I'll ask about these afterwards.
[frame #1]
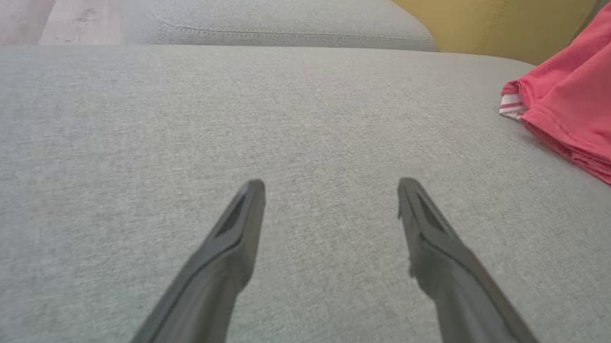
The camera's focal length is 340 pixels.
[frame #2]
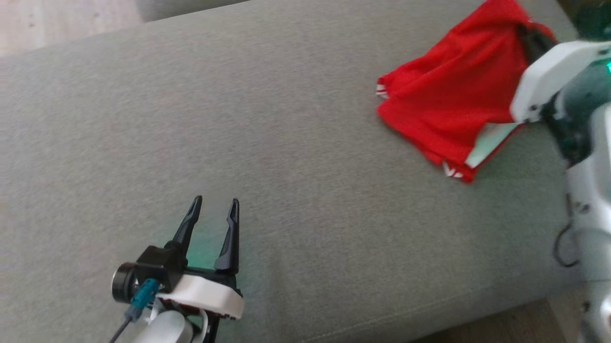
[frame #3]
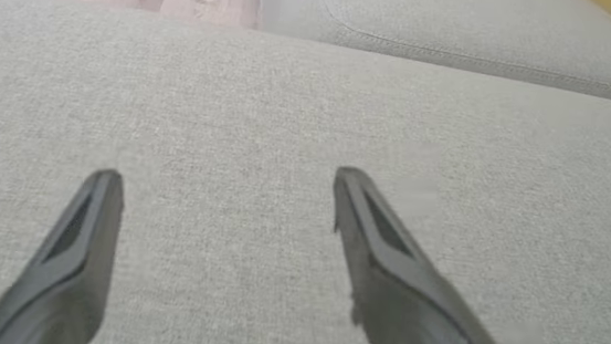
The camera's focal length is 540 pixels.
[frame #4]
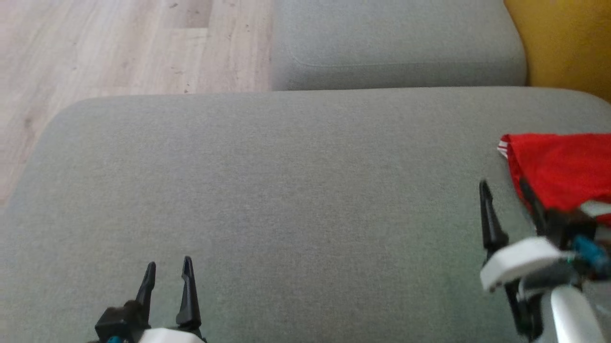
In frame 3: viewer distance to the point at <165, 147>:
277 mm
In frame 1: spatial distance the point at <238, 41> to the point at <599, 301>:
493 mm
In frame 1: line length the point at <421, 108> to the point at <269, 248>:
191 mm
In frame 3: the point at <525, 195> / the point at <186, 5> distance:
1316 mm
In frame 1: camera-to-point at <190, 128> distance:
212 mm
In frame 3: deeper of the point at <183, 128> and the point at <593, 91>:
the point at <593, 91>
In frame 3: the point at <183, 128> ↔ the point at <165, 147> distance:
23 mm
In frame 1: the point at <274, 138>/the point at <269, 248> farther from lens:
the point at <274, 138>
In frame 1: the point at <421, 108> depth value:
282 mm
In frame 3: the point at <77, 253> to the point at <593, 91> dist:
750 mm
